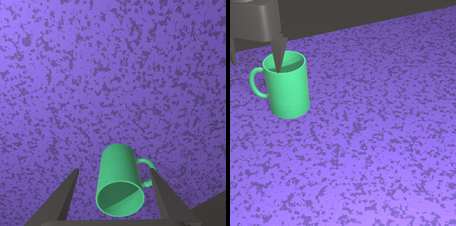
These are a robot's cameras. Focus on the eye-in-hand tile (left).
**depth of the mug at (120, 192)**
approx. 11.7 inches

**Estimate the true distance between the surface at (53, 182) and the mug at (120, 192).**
approx. 7.5 inches

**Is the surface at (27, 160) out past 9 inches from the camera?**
yes

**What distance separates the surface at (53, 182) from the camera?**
approx. 14.6 inches

